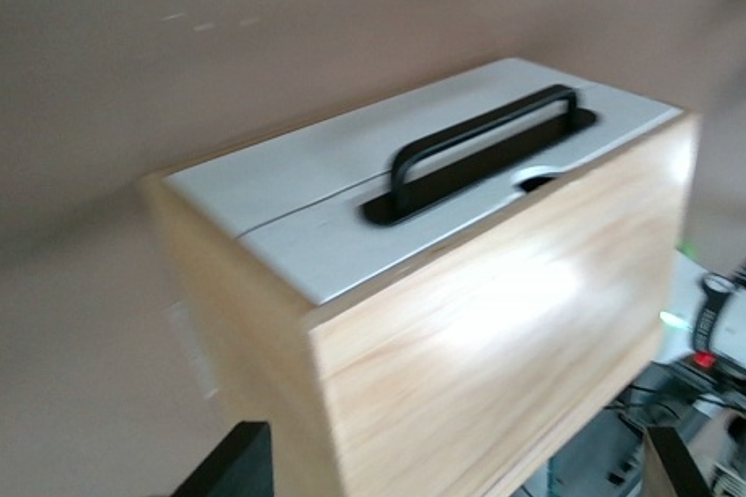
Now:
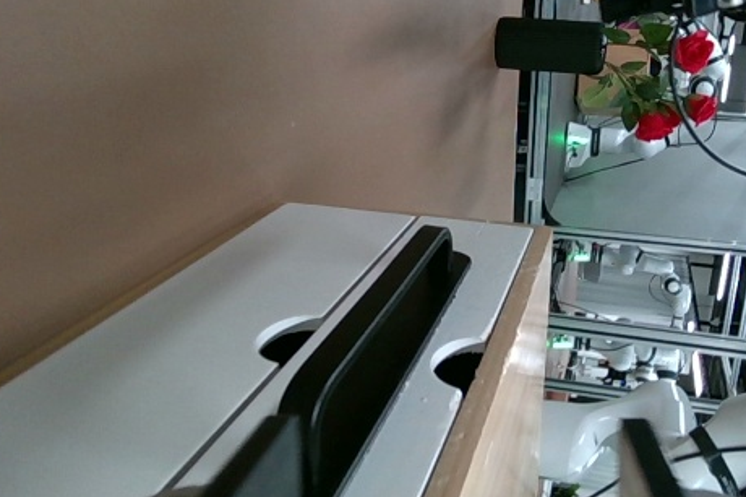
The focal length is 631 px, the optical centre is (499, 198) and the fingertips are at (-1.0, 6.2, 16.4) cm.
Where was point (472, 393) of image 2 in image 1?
[528, 196]
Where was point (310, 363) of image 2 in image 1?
[411, 144]
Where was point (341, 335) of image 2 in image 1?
[437, 136]
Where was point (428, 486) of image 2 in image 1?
[461, 230]
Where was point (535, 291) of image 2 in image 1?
[641, 154]
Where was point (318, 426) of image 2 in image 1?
[405, 180]
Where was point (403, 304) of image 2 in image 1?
[520, 137]
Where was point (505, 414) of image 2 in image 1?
[566, 224]
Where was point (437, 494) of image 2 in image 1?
[460, 234]
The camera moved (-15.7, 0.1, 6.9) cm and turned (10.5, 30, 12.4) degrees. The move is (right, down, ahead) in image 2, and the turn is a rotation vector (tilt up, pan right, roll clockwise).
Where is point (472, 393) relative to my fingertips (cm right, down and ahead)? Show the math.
Same point in image 1: (528, 196)
Lens distortion: small
Corrected for the turn = (528, 196) rotated by (-10.5, -30, -12.4) degrees = (184, 355)
Disparity in x = 184 - 472 = -288 px
Pixels from centre = 184 - 499 = -315 px
Depth = (focal length * move right - pixels from centre * move ahead) / disparity = (631 * (-15.7) - (-315) * 6.9) / (-288) = (-9906.7 - (-2173.5)) / (-288) = -7733.2 / (-288) = 26.9 cm
Right of the camera = (x - centre x) * depth / focal length = (472 - 499) * 26.9 / 631 = -1.2 cm
Down from the camera = (y - centre y) * depth / focal length = (393 - 198) * 26.9 / 631 = 8.3 cm
Offset = (right, down, depth) - fingertips = (-1.2, 8.3, 26.9) - (-1.0, 6.2, 16.4) = (-0.2, 2.1, 10.5) cm
Between the fingers? no
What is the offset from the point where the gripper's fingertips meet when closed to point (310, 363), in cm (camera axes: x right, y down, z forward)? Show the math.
Same point in image 1: (411, 144)
Lens distortion: small
Corrected for the turn = (411, 144) rotated by (-10.5, -30, -12.4) degrees = (9, 332)
Disparity in x = 9 - 310 = -301 px
Pixels from centre = 9 - 499 = -490 px
Depth = (focal length * move right - pixels from centre * move ahead) / disparity = (631 * (-15.7) - (-490) * 6.9) / (-301) = (-9906.7 - (-3381)) / (-301) = -6525.7 / (-301) = 21.7 cm
Right of the camera = (x - centre x) * depth / focal length = (310 - 499) * 21.7 / 631 = -6.5 cm
Down from the camera = (y - centre y) * depth / focal length = (363 - 198) * 21.7 / 631 = 5.7 cm
Offset = (right, down, depth) - fingertips = (-6.5, 5.7, 21.7) - (-1.0, 6.2, 16.4) = (-5.5, -0.5, 5.3) cm
Between the fingers? no
